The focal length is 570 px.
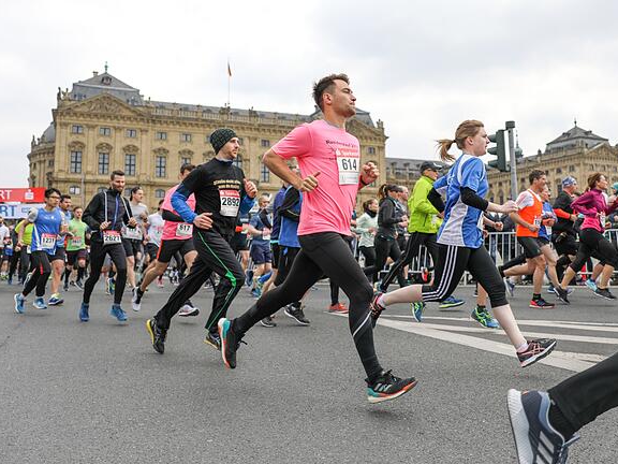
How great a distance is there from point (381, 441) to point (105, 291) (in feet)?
42.8

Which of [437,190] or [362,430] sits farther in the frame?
[437,190]

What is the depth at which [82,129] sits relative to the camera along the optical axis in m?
80.4

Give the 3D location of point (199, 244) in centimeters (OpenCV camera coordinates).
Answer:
(-104, 12, 546)

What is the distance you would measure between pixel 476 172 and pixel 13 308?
331 inches

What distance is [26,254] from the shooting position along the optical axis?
17307 mm

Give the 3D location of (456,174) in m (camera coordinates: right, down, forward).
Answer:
(1.29, -0.50, 4.95)

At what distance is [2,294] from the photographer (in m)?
13.6

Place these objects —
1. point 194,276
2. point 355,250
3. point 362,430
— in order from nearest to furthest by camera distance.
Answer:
point 362,430 < point 194,276 < point 355,250

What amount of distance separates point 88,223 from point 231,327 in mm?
4013

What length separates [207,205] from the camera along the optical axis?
5.62 meters

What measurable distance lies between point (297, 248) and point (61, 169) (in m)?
78.8

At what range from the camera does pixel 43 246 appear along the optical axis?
32.5ft

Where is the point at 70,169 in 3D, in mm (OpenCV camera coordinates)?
(-32733, -8622, 79204)

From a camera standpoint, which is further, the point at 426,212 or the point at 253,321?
the point at 426,212

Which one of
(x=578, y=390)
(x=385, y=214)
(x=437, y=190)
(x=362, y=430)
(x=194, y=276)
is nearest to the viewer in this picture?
(x=578, y=390)

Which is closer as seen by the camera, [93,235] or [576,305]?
[93,235]

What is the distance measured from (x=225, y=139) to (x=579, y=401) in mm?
4434

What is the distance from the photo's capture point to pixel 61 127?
79294mm

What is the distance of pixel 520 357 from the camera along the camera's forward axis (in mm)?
4037

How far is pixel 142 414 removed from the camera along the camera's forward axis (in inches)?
128

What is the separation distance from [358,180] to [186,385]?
1.90 m

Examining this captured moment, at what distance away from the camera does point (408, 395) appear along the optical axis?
3.55m
